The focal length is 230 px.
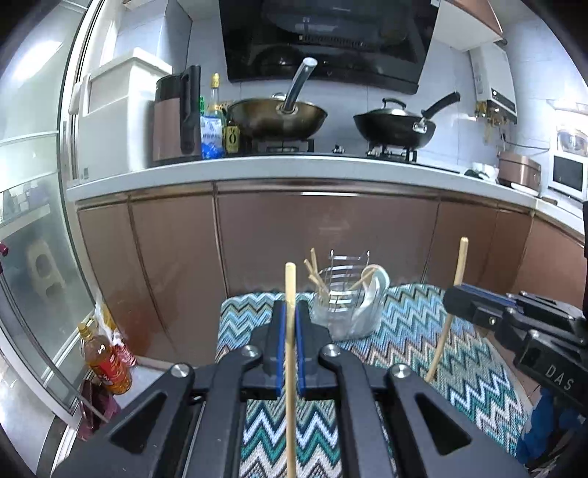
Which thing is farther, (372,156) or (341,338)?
(372,156)

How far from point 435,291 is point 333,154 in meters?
0.473

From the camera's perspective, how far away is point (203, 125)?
1.963 ft

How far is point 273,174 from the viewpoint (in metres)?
0.464

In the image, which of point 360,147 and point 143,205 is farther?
point 360,147

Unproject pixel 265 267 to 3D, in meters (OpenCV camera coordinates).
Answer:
(-0.065, 0.049, 0.564)

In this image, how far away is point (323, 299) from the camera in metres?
0.392

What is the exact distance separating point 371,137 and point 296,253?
51.5 centimetres

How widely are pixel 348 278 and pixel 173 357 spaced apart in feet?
2.377

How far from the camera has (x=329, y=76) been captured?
0.784 meters

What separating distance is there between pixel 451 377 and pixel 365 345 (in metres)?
0.200

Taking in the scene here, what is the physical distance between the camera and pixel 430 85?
31.63 inches

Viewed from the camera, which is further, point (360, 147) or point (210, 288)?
point (360, 147)

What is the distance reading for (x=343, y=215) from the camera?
511 millimetres

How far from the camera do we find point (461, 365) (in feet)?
1.034

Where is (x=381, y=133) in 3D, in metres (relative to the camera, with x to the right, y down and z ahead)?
(0.310, -0.391, 0.661)

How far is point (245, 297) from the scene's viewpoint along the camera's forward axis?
22.24 inches
